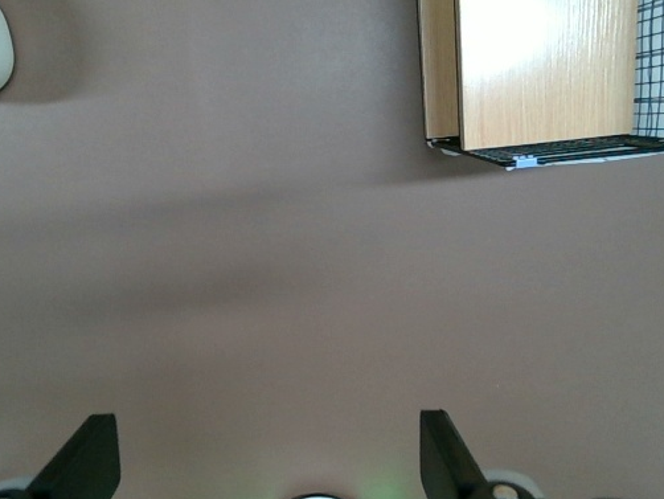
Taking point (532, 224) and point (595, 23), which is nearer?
point (595, 23)

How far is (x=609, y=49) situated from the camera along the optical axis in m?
0.45

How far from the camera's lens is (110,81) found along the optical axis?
58.0 centimetres

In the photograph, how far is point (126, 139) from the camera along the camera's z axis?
0.60 metres

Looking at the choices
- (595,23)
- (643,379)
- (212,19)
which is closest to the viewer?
(595,23)

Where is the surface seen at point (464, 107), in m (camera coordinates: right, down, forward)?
(0.117, -0.125, 0.452)

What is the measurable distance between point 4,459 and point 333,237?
1.852ft

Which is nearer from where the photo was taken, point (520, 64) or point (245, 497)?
point (520, 64)

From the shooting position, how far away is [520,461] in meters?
0.73

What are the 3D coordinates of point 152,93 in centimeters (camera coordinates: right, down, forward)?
(-21.2, -18.5, 58.6)

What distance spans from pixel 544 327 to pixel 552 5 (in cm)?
40.7

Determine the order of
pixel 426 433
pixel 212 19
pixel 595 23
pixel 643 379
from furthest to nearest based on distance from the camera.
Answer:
pixel 643 379 → pixel 212 19 → pixel 595 23 → pixel 426 433

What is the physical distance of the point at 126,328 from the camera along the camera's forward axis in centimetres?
66.0

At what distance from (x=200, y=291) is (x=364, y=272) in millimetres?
212

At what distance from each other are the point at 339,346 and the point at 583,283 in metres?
0.33

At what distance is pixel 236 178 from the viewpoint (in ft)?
2.02

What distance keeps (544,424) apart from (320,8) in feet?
2.02

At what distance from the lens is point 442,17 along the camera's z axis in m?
0.53

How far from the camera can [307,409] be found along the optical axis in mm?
702

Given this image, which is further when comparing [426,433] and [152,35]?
[152,35]

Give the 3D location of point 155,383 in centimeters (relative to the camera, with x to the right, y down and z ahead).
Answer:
(-23.9, 18.1, 68.2)

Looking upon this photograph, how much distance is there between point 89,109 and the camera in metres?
0.59

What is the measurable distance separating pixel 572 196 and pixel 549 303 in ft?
0.46
